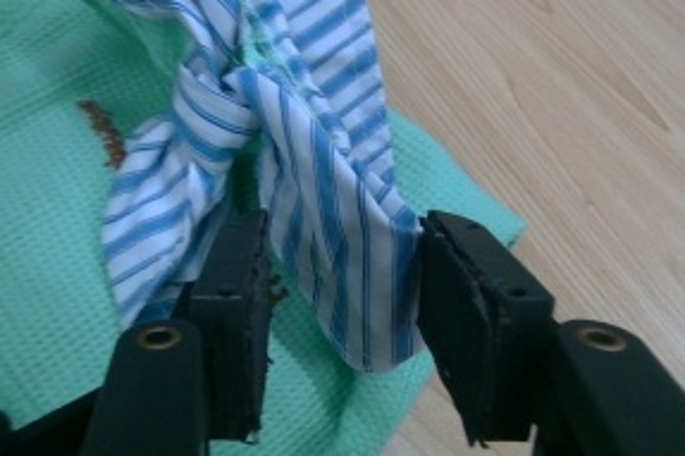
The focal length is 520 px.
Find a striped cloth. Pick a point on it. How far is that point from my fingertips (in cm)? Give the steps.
Where the fingertips would meet: pixel (343, 249), depth ≈ 11.2 cm
Striped cloth: pixel (280, 89), depth ≈ 9.8 cm
Ahead = object depth - fingertip depth = 9.8 - 11.2 = -1.4 cm
Right of the fingertips ≈ -1.3 cm
Down from the fingertips ≈ -3.1 cm
Distance = sqrt(ahead^2 + right^2 + down^2) = sqrt((-1.4)^2 + (-1.3)^2 + (-3.1)^2) = 3.6 cm
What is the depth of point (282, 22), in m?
0.121
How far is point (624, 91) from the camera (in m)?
0.221
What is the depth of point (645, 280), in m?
0.183
